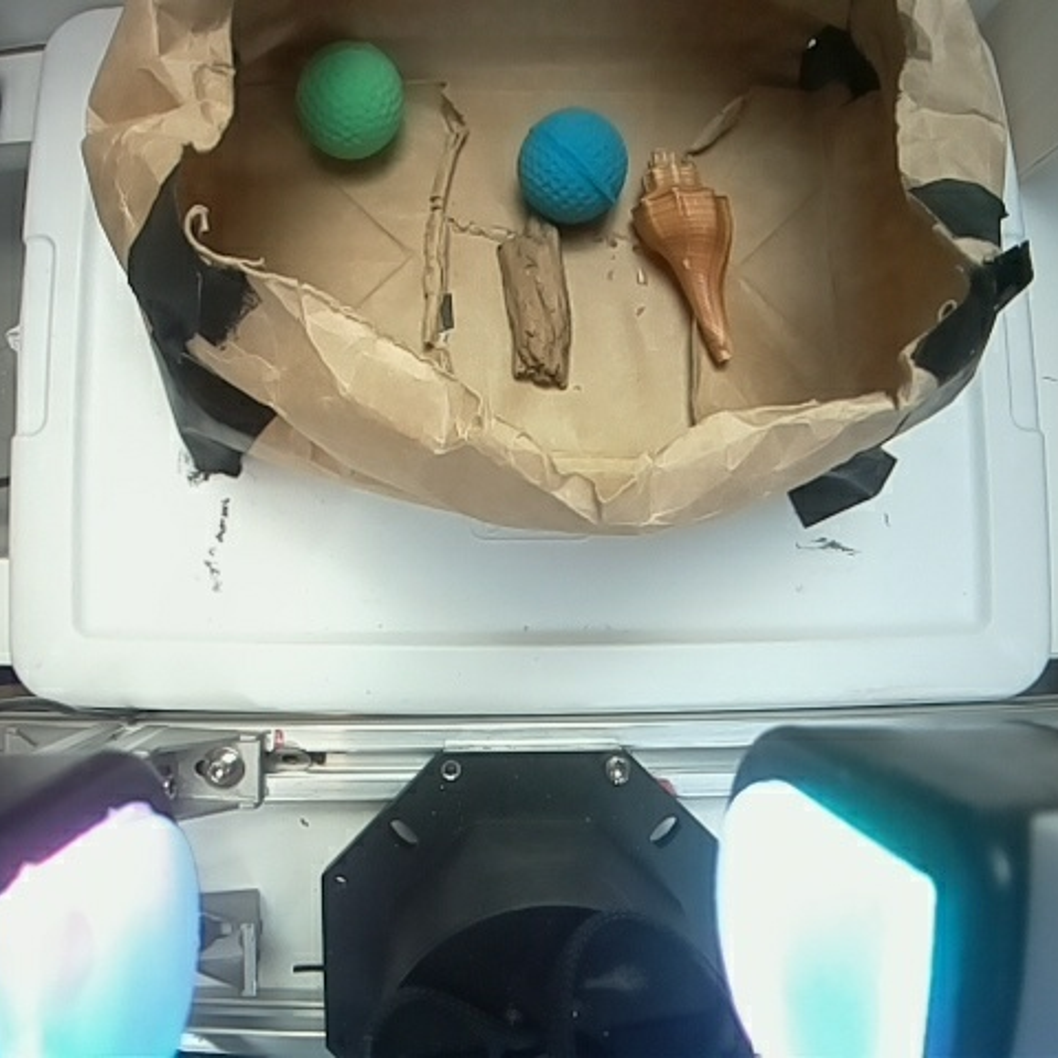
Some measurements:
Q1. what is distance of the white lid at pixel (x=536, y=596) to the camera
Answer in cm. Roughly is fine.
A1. 28 centimetres

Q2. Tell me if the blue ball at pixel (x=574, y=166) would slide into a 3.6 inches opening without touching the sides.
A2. yes

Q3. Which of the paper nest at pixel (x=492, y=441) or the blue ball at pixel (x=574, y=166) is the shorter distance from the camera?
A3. the paper nest

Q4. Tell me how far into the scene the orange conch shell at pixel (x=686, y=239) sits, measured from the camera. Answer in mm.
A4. 266 millimetres

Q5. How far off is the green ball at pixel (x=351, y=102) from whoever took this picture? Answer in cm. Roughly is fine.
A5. 26 centimetres

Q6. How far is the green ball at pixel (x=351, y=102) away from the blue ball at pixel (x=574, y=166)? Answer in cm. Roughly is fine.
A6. 8 centimetres

